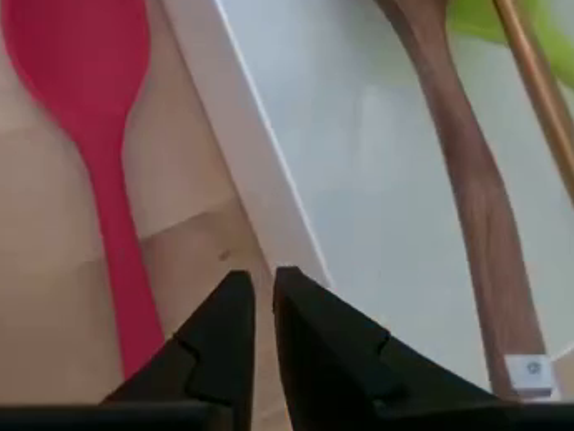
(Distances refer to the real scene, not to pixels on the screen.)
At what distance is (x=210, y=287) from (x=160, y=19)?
3.61 inches

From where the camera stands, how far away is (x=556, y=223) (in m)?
0.229

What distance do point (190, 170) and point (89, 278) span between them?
48mm

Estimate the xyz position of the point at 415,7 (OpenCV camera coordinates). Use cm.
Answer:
(3.9, -6.5, 17.2)

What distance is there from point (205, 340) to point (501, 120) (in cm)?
17.9

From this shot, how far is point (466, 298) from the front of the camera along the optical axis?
0.212 m

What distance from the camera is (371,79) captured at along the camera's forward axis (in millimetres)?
199

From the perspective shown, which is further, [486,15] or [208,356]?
[486,15]

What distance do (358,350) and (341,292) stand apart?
4.78 inches

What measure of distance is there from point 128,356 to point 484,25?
16.1 cm

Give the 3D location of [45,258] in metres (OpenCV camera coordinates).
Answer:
(-0.075, 0.014, 0.159)

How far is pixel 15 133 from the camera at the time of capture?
0.156 metres

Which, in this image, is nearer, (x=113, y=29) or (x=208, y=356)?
(x=208, y=356)

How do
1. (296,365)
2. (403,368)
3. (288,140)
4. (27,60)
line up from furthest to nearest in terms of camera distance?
1. (288,140)
2. (27,60)
3. (296,365)
4. (403,368)

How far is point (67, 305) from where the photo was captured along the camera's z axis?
16.1 cm

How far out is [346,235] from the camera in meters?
0.195

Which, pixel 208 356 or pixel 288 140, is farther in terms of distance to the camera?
pixel 288 140

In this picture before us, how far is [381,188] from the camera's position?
201mm

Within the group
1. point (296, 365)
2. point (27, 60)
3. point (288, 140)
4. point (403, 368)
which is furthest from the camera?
point (288, 140)

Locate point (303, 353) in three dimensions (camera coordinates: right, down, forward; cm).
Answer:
(0.2, 2.1, 8.5)

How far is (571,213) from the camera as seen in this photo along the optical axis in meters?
0.232

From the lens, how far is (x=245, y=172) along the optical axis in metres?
0.176
